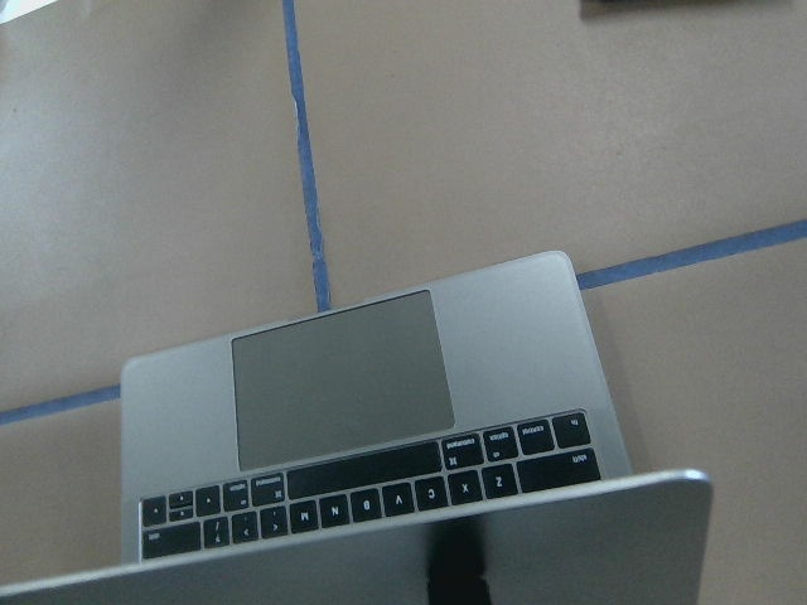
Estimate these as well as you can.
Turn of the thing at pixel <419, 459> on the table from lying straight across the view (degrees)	10
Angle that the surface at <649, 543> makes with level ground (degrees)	60
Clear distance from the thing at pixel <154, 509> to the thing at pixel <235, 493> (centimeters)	4
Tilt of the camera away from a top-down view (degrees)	24
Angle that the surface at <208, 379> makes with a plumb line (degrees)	90
